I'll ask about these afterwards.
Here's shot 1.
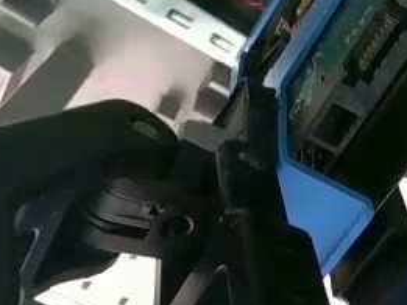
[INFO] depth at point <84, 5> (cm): 46.9
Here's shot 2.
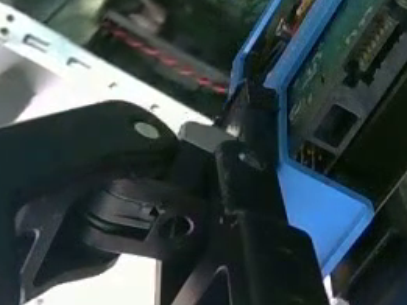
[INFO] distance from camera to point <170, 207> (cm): 10.8
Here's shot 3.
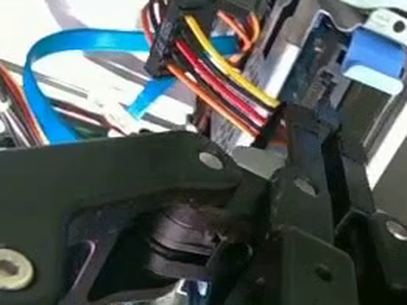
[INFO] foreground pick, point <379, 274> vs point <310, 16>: point <379, 274>
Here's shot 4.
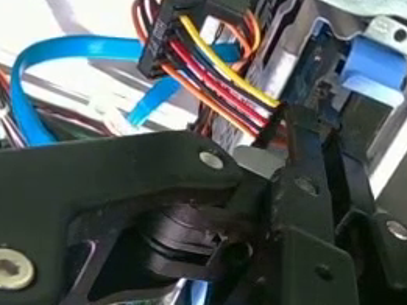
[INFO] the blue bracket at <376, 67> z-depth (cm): 15.6
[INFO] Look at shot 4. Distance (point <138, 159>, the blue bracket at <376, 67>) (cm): 8.0
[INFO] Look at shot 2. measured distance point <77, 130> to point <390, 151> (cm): 6.4
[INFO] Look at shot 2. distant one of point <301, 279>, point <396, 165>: point <396, 165>
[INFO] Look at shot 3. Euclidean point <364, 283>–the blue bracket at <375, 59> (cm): 7.4
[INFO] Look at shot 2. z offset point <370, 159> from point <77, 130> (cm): 2.6
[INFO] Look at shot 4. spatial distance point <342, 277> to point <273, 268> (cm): 1.0
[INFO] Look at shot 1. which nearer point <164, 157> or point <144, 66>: point <164, 157>
